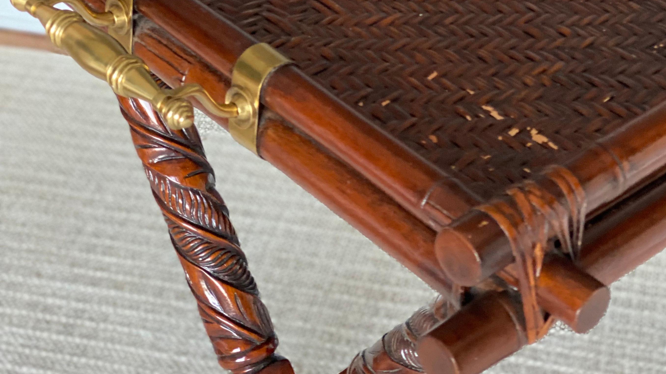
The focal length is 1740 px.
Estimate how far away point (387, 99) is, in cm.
90.7
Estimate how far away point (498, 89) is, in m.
0.914
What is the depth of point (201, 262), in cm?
106.9
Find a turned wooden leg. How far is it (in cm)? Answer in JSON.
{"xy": [237, 353], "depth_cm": 106.3}
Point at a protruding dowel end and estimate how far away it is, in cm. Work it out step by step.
Position in the image: (470, 341)
Edge pixels: (426, 372), (511, 313)
Apparent size = √((511 - 426)² + (372 - 313)²) = 103 px
True size ≈ 4.8 cm
Distance = focal length × true size / apparent size = 1740 × 4.8 / 103 = 81.1 cm
